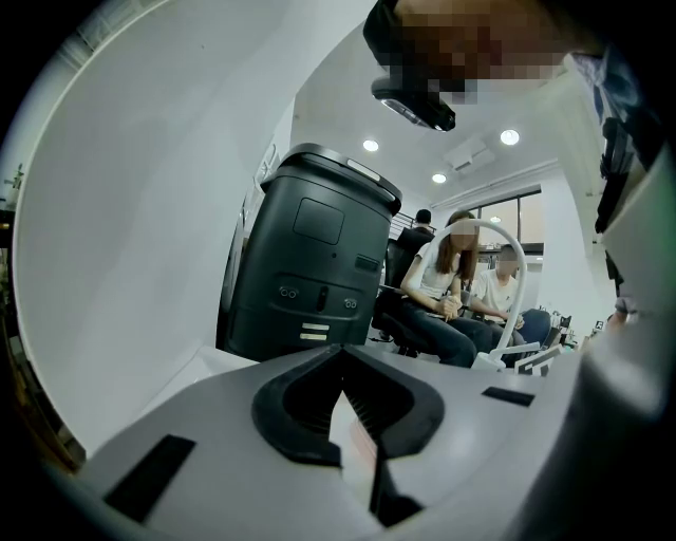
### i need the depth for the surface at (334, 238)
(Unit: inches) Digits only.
21

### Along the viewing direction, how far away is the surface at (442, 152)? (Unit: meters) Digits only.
3.39

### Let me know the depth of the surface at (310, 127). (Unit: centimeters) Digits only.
388

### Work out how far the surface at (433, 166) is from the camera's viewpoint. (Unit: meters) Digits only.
3.92

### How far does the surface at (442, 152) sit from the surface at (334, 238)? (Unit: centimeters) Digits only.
512

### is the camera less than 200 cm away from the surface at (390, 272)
yes

